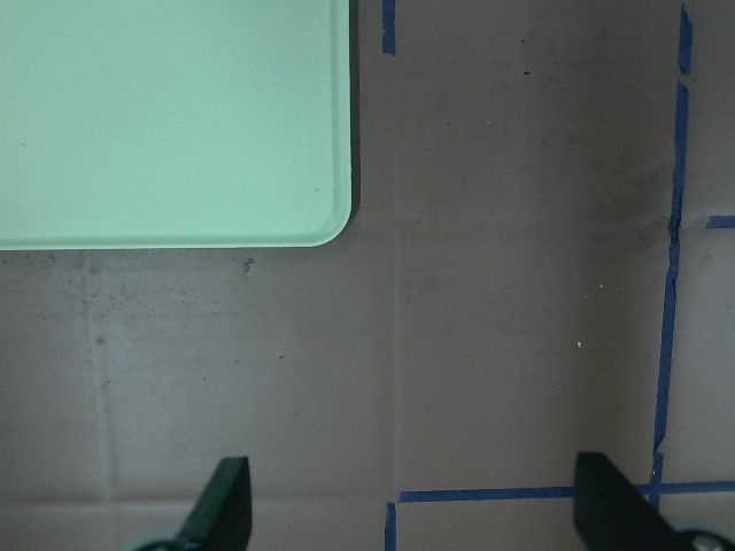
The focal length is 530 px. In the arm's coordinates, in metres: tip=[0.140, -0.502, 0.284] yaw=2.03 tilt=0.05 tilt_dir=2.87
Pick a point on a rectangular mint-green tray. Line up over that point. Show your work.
Rectangular mint-green tray: at (167, 123)
Going straight down, the gripper lands at: (375, 318)
Offset right in the picture ~ -0.159 m
Offset up in the picture ~ 0.160 m
Picture right, in the arm's axes = (cos(yaw), sin(yaw)) = (cos(2.03), sin(2.03)) = (-0.443, 0.896)
Picture up, in the arm's axes = (-sin(yaw), cos(yaw)) = (-0.896, -0.443)
Move = offset right * picture right + offset up * picture up = -0.159 * (-0.443, 0.896) + 0.160 * (-0.896, -0.443) = (-0.073, -0.213) m
Target = tip + move = (0.140, -0.502) + (-0.073, -0.213) = (0.067, -0.715) m
Length of the move = sqrt((-0.073)**2 + (-0.213)**2) = 0.225 m
Lined up before moving (within 0.02 m)? 0.225 >= 0.02, so no
